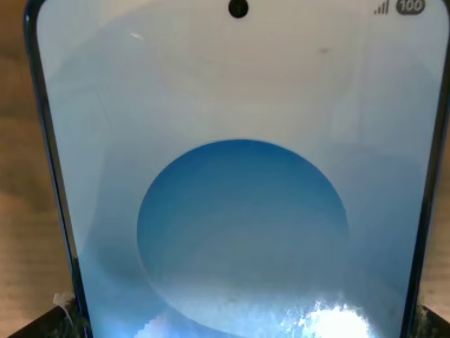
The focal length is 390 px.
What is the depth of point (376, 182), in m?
0.076
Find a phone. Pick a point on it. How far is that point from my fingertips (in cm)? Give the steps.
Where the fingertips would meet: at (246, 327), depth ≈ 9.5 cm
Phone: at (245, 96), depth ≈ 7.1 cm
Ahead = object depth − fingertip depth = 7.1 − 9.5 = -2.4 cm
Right of the fingertips ≈ 0.0 cm
Down from the fingertips ≈ -5.1 cm
Straight-line distance = √(ahead² + right² + down²) = √((-2.4)² + 0.0² + (-5.1)²) = 5.6 cm
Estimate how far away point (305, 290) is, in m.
0.085
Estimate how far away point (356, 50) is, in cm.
6.7
